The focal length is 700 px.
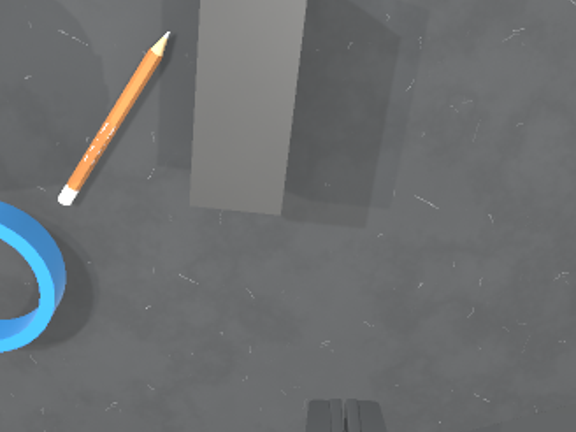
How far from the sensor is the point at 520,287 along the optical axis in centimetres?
43.5

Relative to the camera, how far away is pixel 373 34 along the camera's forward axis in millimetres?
373

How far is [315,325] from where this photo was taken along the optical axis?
0.446m

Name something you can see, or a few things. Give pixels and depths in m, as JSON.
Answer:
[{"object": "pencil", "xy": [113, 122], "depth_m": 0.384}, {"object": "block", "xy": [246, 83], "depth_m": 0.316}]

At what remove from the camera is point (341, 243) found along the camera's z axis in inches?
16.63

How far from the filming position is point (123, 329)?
0.447 meters

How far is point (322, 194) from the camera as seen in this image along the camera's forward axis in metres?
0.409
